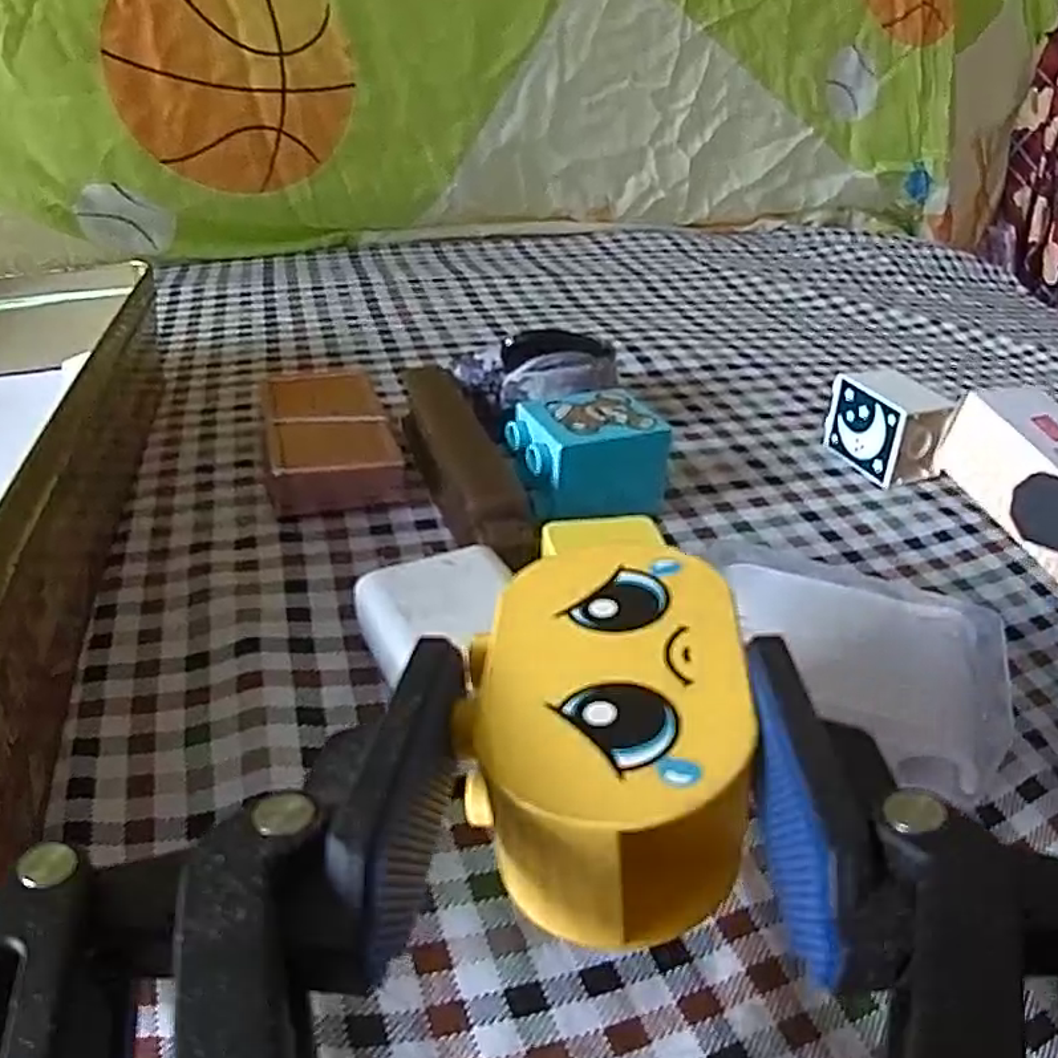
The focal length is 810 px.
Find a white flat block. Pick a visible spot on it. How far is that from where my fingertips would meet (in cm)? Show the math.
Where the fingertips would meet: pixel (596, 665), depth ≈ 13.1 cm
White flat block: pixel (424, 609), depth ≈ 17.3 cm
Forward = object depth - fingertip depth = 17.3 - 13.1 = 4.2 cm
Right of the fingertips ≈ -3.8 cm
Down from the fingertips ≈ -0.1 cm
Total distance = √(forward² + right² + down²) = √(4.2² + (-3.8)² + (-0.1)²) = 5.7 cm
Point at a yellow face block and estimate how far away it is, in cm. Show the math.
Position in the image: (616, 742)
Opposite edges: (474, 756), (752, 711)
Apparent size = √((752 - 474)² + (756 - 711)²) = 282 px
Actual size ≈ 3.7 cm
Distance = focal length · actual size / apparent size = 810 · 3.7 / 282 = 10.6 cm
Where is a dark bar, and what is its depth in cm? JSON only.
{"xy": [470, 470], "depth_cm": 22.5}
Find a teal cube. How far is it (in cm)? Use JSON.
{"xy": [596, 457], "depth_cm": 23.4}
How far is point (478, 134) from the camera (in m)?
0.49
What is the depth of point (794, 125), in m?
0.60
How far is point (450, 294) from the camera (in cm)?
43.8
